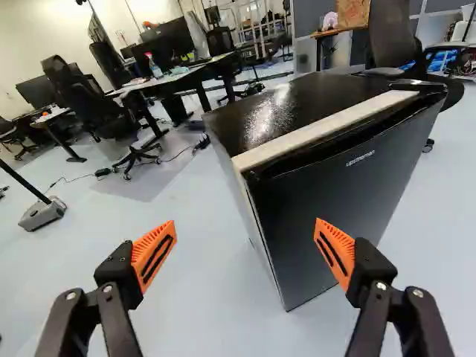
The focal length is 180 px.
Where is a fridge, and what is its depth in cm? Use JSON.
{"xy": [335, 204], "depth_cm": 42.3}
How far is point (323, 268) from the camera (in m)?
0.64
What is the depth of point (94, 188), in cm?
221.1
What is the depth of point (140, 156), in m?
2.32
